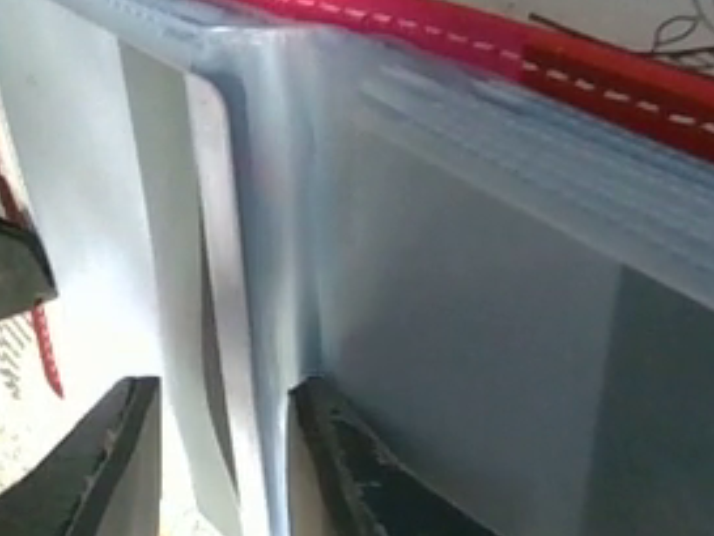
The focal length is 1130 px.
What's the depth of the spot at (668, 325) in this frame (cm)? Roughly 9.4 centimeters
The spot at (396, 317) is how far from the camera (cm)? Roughly 12.2 centimeters
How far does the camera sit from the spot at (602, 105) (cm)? Roughly 10.2 centimeters
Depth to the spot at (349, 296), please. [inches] Roughly 5.0 inches
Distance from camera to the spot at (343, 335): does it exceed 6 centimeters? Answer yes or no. Yes
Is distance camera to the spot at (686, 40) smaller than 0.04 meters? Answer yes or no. No
